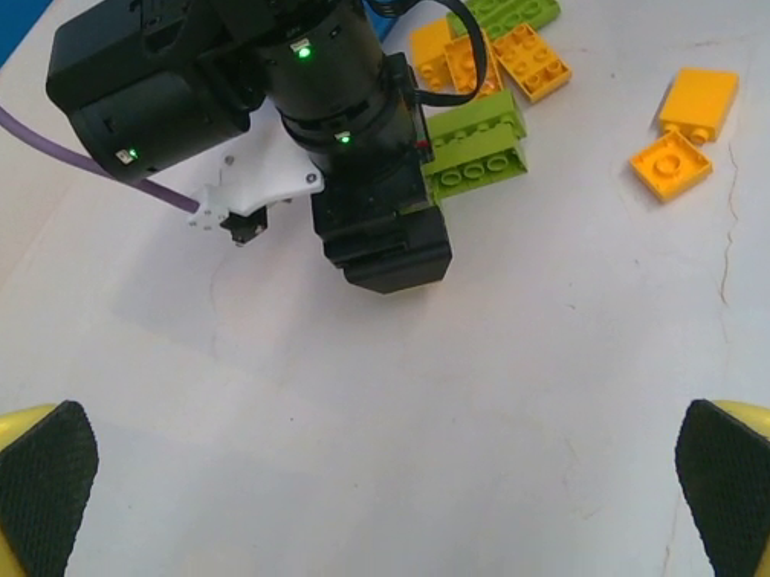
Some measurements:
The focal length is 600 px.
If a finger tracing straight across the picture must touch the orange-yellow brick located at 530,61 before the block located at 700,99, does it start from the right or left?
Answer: left
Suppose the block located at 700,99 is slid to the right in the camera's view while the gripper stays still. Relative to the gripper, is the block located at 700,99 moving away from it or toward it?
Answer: away from it
